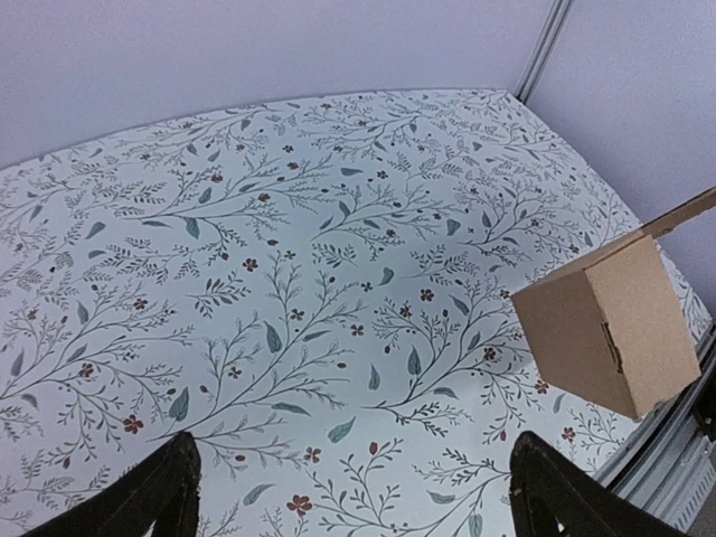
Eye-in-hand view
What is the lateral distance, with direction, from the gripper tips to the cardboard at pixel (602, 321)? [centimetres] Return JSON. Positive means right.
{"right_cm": 13.2}

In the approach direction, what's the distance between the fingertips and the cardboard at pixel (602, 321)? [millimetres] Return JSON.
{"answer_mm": 82}

